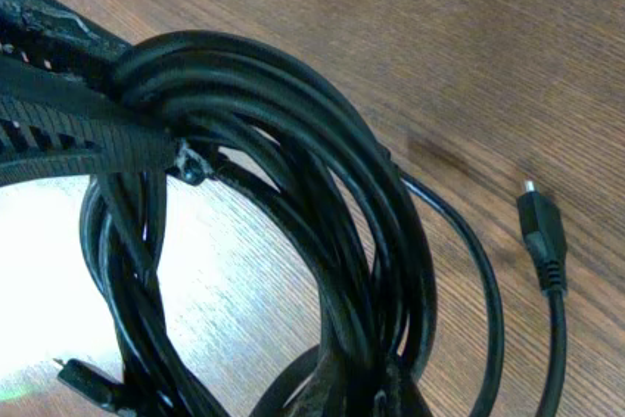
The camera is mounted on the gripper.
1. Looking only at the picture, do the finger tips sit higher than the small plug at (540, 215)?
No
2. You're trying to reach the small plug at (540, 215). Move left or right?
Right
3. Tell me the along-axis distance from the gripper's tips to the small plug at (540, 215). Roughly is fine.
11 cm
